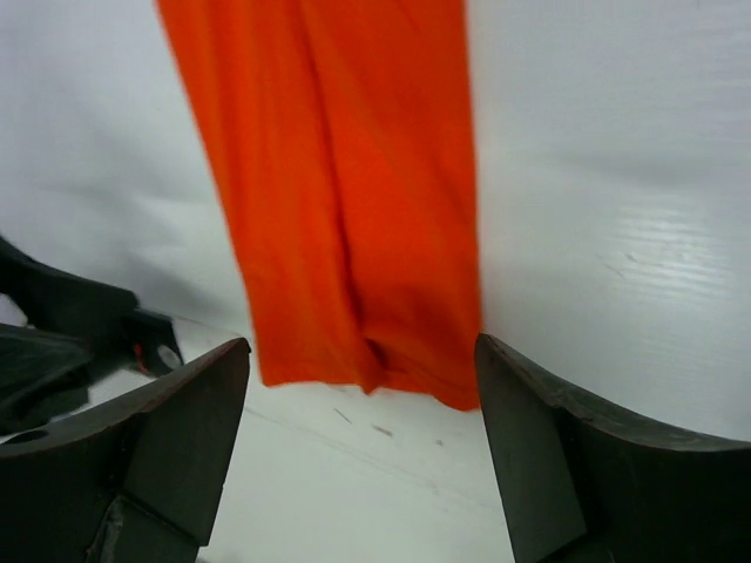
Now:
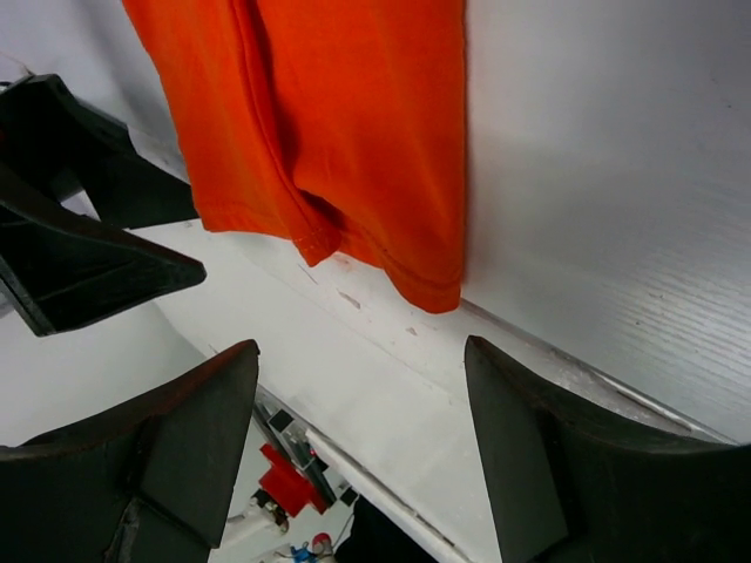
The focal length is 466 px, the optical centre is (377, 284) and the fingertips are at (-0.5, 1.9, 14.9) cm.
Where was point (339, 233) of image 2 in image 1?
[386, 373]
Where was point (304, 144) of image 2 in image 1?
[368, 313]
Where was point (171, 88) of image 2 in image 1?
[256, 290]
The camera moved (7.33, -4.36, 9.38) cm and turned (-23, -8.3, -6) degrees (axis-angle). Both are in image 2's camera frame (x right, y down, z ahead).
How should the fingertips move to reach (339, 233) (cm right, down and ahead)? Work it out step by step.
Match in image 1: (386, 373)
Lens distortion: small
With the camera's turn undone = (386, 373) rotated by (23, 8.3, 6) degrees = (456, 187)
Disparity in x = 456 - 339 = 117 px
Pixels from centre = 456 - 377 = 79 px
Depth = (focal length · move right - pixels from centre · move ahead) / disparity = (466 · 7.33 - 79 · 9.38) / 117 = (3415.78 - 741.02) / 117 = 2674.76 / 117 = 22.9 cm
Right of the camera = (x - centre x) · depth / focal length = (339 - 377) · 22.9 / 466 = -1.9 cm
Down from the camera = (y - centre y) · depth / focal length = (233 - 284) · 22.9 / 466 = -2.5 cm
From the fingertips = (right, down, depth) - fingertips = (-1.9, -2.5, 22.9) - (-0.5, 1.9, 14.9) = (-1.4, -4.4, 8.0) cm
Between the fingers? no
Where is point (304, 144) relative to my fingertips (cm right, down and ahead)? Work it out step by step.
Match in image 1: (368, 313)
Lens distortion: small
With the camera's turn undone = (368, 313) rotated by (23, 8.3, 6) degrees = (445, 122)
Disparity in x = 445 - 304 = 141 px
Pixels from centre = 445 - 377 = 68 px
Depth = (focal length · move right - pixels from centre · move ahead) / disparity = (466 · 7.33 - 68 · 9.38) / 141 = (3415.78 - 637.84) / 141 = 2777.94 / 141 = 19.7 cm
Right of the camera = (x - centre x) · depth / focal length = (304 - 377) · 19.7 / 466 = -3.1 cm
Down from the camera = (y - centre y) · depth / focal length = (144 - 284) · 19.7 / 466 = -5.9 cm
From the fingertips = (right, down, depth) - fingertips = (-3.1, -5.9, 19.7) - (-0.5, 1.9, 14.9) = (-2.6, -7.8, 4.8) cm
Between the fingers? no
